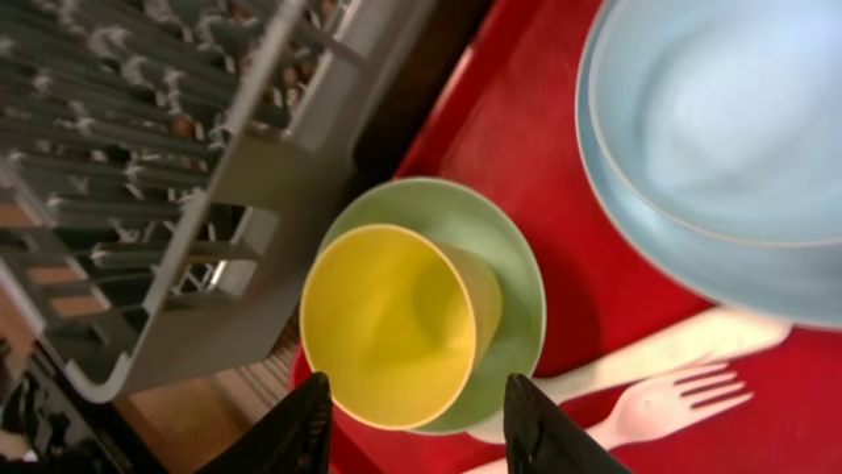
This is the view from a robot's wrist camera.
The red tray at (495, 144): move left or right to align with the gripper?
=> left
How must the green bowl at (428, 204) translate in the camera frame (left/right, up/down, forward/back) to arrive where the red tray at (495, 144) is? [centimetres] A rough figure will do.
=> right by 4 cm, then up by 3 cm, then forward by 2 cm
